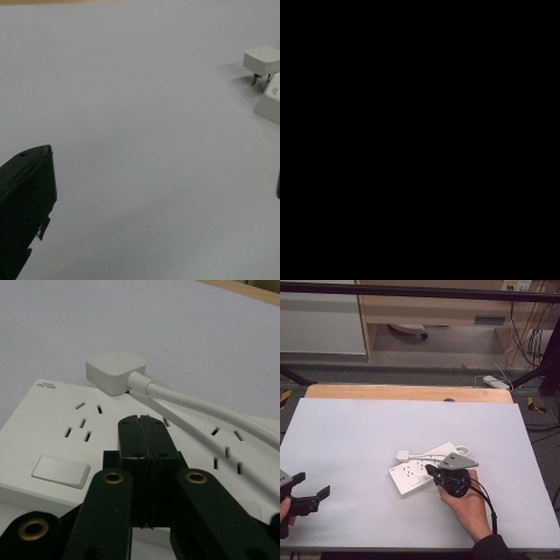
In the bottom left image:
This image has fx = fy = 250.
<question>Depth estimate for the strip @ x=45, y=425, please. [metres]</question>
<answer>Its depth is about 0.153 metres.</answer>
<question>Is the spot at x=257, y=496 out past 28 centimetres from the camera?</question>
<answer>no</answer>
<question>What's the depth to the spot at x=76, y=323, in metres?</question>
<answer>It's 0.282 metres away.</answer>
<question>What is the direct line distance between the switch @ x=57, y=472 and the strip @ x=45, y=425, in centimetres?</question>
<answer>Roughly 3.6 centimetres.</answer>
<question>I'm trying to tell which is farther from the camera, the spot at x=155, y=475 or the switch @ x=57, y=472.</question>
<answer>The farther one is the switch @ x=57, y=472.</answer>
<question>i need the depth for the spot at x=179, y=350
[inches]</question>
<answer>The spot at x=179, y=350 sits about 10.1 inches away.</answer>
